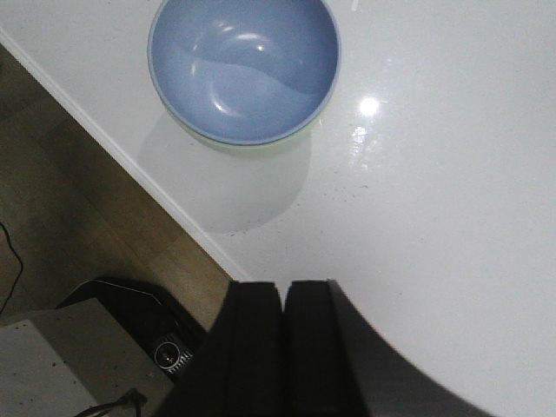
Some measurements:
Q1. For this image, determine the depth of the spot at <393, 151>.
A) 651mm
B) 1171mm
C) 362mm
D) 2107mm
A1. C

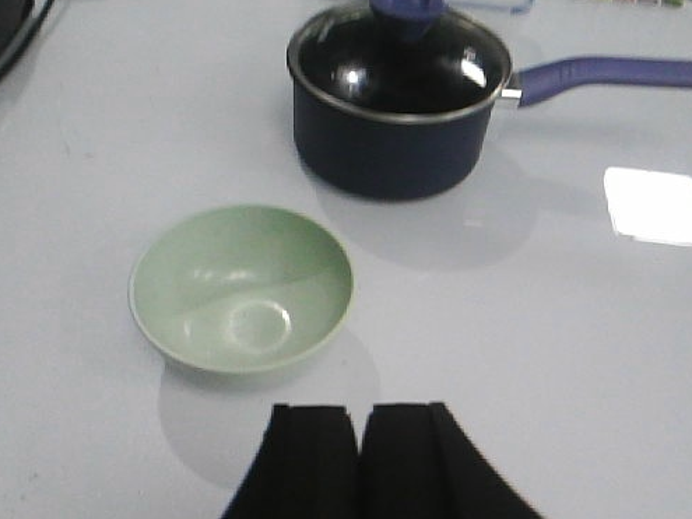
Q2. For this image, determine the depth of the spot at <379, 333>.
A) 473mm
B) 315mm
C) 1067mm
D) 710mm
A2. A

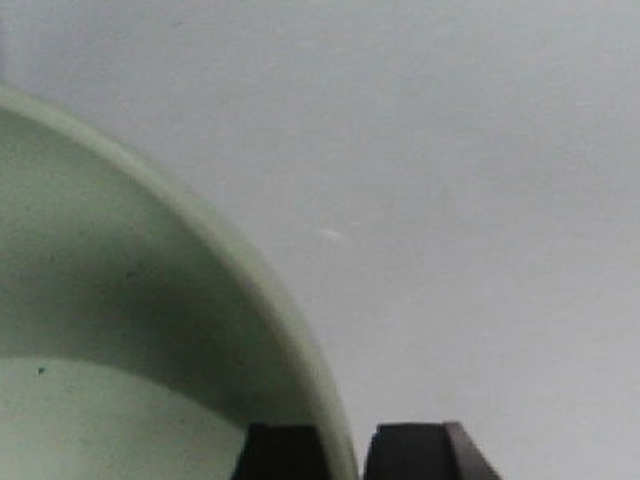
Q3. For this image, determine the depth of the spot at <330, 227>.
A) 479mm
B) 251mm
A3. B

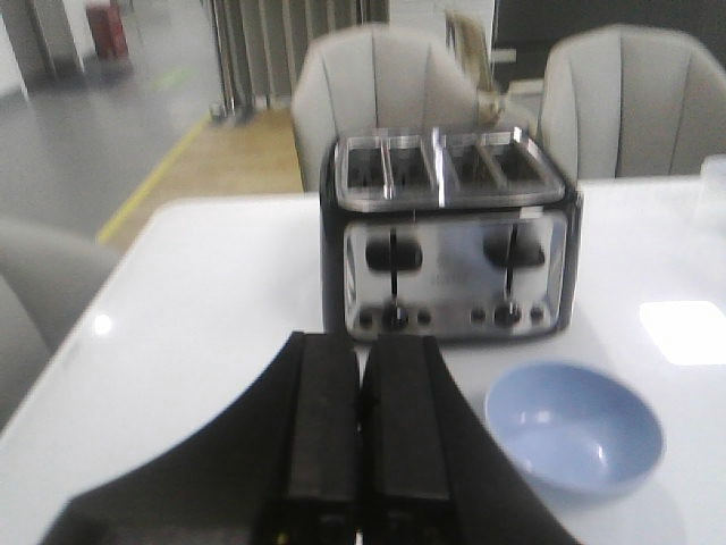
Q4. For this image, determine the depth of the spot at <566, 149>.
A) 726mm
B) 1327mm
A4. B

